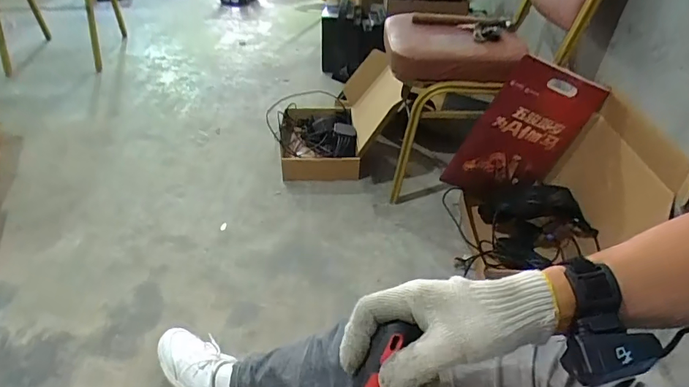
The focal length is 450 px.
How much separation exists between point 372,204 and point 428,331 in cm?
97.9

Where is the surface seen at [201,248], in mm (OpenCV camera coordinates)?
(-369, 143, 1170)

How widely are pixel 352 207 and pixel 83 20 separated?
1395 mm

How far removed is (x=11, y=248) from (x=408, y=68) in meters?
1.06

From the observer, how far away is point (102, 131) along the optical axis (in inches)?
58.39

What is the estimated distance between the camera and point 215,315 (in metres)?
1.03

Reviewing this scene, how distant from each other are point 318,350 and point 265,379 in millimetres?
125

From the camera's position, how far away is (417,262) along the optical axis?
3.894ft

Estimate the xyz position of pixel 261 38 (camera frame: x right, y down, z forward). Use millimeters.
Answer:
(-330, -618, 1801)

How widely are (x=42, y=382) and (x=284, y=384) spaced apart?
0.57 meters

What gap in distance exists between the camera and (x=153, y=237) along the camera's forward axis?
1.18 metres

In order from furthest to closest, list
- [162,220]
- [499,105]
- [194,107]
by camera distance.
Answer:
[194,107]
[162,220]
[499,105]

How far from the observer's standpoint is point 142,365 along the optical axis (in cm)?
93.0

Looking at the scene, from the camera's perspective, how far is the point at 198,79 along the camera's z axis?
166.6 centimetres

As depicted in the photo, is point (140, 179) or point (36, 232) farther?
point (140, 179)

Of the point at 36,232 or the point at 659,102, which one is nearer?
the point at 659,102

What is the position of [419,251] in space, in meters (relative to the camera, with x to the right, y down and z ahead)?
(0.201, 0.156, 1.217)

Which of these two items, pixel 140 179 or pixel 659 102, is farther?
pixel 140 179

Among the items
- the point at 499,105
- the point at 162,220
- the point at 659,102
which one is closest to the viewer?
the point at 659,102

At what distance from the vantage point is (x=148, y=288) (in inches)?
42.41

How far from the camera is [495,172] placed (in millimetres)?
1267

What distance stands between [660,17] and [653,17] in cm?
2.0

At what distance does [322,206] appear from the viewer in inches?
51.20
